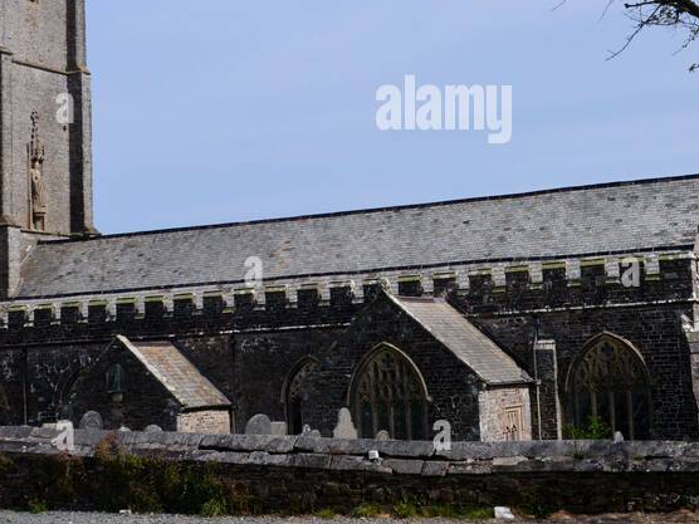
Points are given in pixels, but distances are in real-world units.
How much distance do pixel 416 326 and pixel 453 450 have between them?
11.0m

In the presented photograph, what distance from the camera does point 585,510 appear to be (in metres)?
11.8

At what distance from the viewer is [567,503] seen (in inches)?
468

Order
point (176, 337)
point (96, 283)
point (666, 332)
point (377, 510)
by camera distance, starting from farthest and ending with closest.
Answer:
point (96, 283) > point (176, 337) > point (666, 332) > point (377, 510)

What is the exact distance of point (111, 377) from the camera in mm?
27780

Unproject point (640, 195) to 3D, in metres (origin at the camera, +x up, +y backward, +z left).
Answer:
(1.56, -29.57, -6.85)

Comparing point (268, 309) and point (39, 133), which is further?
point (39, 133)

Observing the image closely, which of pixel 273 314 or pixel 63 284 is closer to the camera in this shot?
pixel 273 314

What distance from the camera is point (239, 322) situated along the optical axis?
27.8m

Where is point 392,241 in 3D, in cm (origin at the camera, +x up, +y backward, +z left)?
(50, -3130, -107)

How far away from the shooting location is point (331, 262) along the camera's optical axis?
103 feet

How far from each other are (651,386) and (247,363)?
8659 mm

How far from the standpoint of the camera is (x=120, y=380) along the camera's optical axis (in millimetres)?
27514

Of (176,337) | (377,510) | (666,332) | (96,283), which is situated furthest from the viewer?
(96,283)

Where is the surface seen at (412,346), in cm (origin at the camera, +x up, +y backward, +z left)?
(-152, -2336, -117)

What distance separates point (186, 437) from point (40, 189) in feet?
93.3

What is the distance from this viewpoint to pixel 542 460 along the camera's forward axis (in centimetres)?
1197

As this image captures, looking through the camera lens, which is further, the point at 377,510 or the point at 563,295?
the point at 563,295

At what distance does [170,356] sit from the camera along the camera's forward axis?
1105 inches

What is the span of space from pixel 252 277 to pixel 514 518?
21.1m

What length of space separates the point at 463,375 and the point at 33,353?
39.3ft

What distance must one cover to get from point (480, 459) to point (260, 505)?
2200 millimetres

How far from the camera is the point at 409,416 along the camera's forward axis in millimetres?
23471
